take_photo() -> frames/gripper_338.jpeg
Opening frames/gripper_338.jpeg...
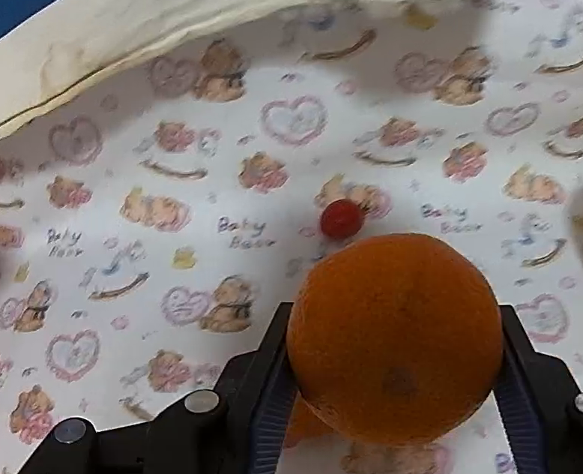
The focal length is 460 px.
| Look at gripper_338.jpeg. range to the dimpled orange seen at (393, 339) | 9 centimetres. |
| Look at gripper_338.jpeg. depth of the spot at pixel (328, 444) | 20 centimetres. |
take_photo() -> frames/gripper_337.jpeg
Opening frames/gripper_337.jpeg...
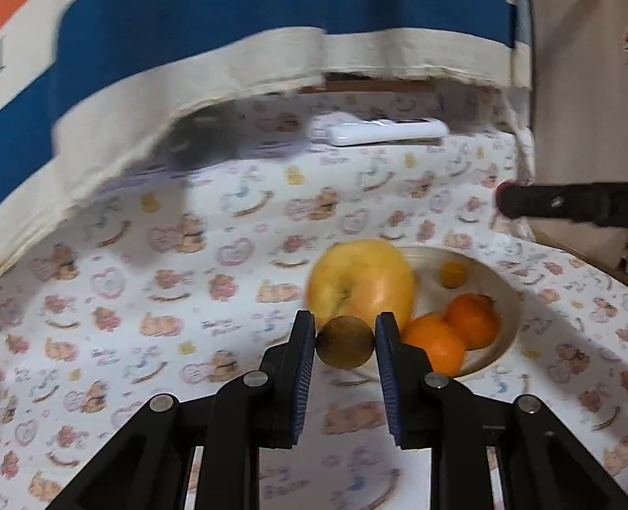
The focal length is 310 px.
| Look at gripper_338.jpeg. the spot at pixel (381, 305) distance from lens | 9 centimetres. |
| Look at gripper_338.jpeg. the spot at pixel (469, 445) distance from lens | 19 centimetres. |
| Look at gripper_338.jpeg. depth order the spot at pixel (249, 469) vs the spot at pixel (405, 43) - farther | The spot at pixel (405, 43). |
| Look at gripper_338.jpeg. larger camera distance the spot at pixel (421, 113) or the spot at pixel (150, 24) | The spot at pixel (421, 113). |
